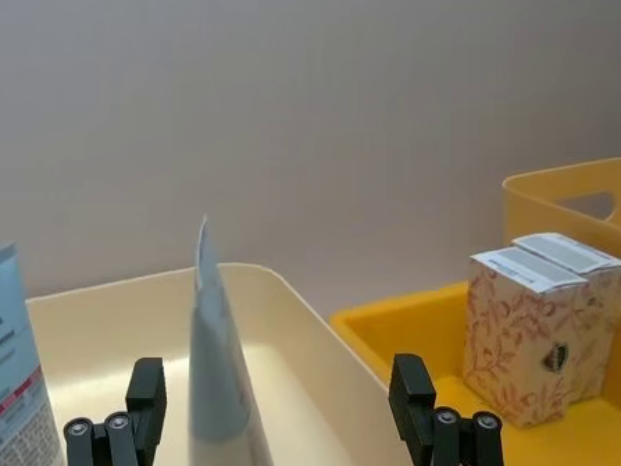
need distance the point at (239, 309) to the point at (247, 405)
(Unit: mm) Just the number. 238
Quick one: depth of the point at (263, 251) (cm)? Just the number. 46.1
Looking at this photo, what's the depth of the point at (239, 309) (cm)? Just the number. 43.9
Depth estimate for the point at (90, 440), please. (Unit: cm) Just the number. 14.2
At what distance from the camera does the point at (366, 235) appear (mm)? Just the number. 494
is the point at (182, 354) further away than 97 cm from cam No.
